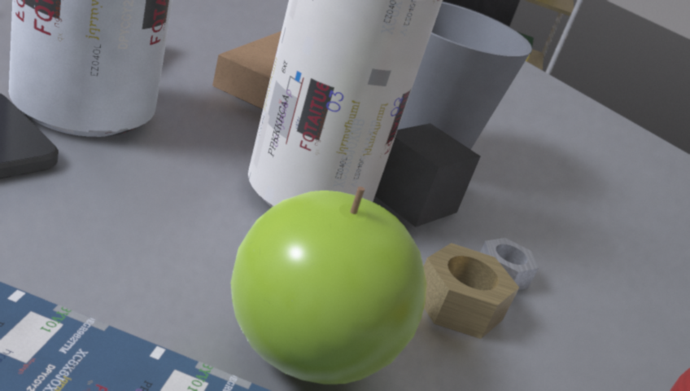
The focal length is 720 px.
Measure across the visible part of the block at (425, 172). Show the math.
Actual size ≈ 5.6 cm
Endpoints: (406, 219), (444, 131)
Apparent size = √((444 - 406)² + (219 - 131)²) = 96 px
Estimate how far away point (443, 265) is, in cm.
32.9
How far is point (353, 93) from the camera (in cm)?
32.4
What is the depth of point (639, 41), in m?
3.903
